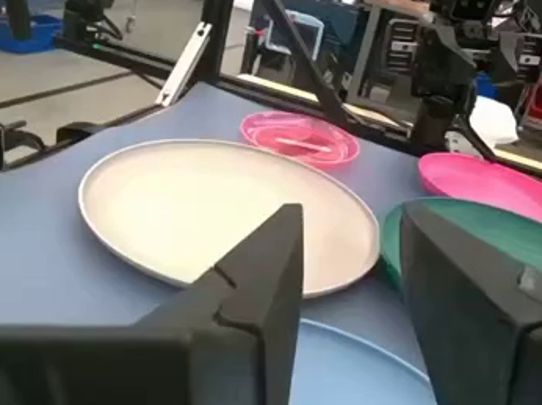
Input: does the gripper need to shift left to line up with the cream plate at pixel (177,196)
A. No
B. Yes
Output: B
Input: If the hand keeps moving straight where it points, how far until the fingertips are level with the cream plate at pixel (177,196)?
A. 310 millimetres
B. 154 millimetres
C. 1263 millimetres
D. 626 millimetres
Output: A
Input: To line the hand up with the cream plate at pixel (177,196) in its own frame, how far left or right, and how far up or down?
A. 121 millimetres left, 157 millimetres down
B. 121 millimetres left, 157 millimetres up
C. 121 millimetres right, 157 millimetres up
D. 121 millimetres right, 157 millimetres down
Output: A
